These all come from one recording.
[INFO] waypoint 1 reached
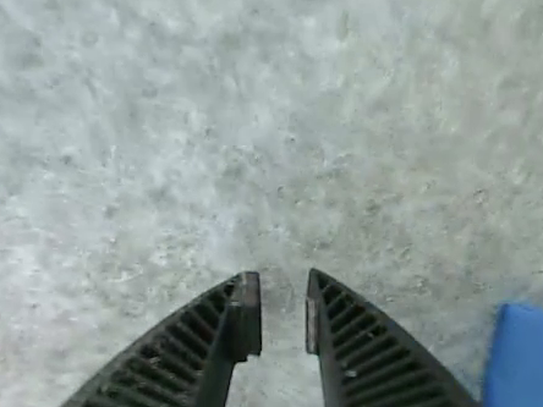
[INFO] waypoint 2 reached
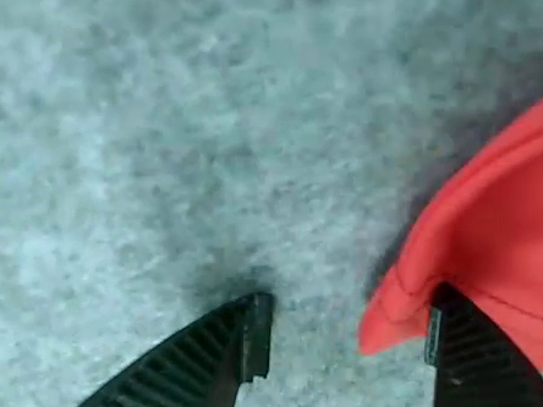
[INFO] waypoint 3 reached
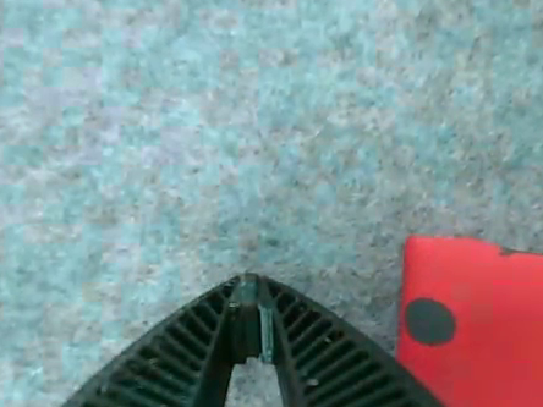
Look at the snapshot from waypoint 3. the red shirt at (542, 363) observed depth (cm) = 12.1
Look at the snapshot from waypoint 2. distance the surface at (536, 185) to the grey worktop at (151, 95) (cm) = 7.1
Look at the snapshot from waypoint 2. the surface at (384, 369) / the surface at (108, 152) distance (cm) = 8.2
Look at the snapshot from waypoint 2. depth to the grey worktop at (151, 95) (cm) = 8.6
